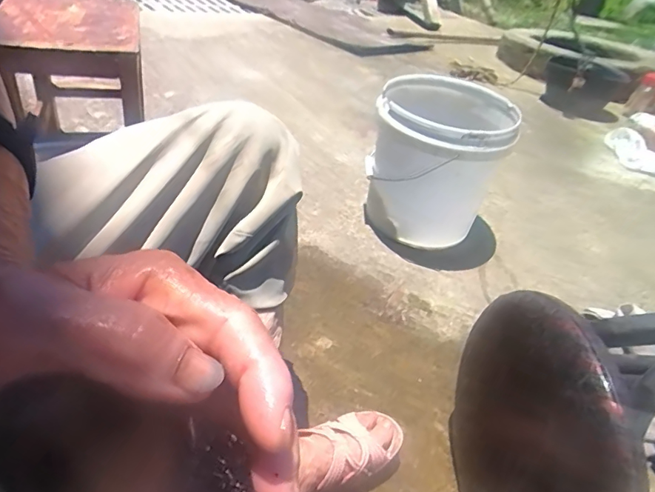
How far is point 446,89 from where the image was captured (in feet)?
3.21

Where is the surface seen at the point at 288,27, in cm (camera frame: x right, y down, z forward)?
(-17.6, -98.2, 212.2)

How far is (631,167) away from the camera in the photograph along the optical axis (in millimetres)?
1378

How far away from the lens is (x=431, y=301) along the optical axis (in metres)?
0.85

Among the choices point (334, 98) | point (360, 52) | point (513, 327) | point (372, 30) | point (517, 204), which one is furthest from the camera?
point (372, 30)

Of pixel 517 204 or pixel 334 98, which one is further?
pixel 334 98

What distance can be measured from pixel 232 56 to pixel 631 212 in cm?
146.2

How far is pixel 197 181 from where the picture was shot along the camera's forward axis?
412mm

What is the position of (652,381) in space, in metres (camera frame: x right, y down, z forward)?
(0.251, 0.104, 0.365)

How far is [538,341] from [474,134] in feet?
1.47

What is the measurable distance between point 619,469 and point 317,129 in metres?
1.18

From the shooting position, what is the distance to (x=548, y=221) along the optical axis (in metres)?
1.07

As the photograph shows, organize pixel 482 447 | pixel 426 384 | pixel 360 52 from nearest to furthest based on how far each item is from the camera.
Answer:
pixel 482 447 < pixel 426 384 < pixel 360 52

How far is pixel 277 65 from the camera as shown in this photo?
177.3 cm

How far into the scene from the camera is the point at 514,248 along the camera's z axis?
1.01 metres

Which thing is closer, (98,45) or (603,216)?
(98,45)

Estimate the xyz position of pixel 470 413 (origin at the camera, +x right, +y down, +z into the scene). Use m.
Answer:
(0.172, 0.201, 0.568)

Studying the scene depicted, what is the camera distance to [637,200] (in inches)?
48.52

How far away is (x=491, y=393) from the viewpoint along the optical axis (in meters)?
0.54

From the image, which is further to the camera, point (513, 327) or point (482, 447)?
point (482, 447)

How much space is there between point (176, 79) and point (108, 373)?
1.57 m

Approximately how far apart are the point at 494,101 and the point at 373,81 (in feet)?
2.55

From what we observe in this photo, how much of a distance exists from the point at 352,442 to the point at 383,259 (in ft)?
1.41
